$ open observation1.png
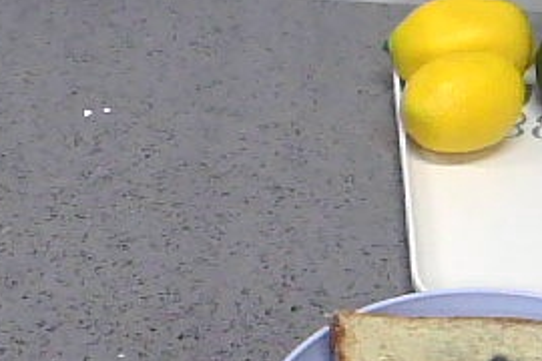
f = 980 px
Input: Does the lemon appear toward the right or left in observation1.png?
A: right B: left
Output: A
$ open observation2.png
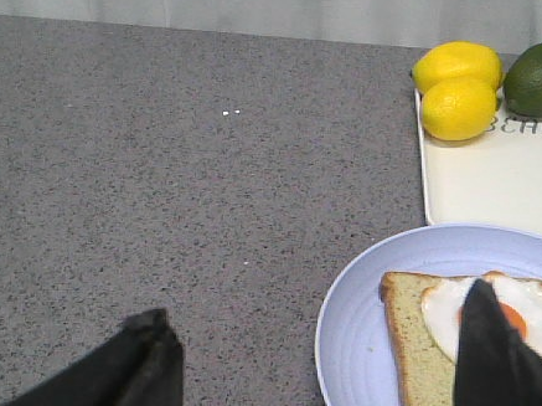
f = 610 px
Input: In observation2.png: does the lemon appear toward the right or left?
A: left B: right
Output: B
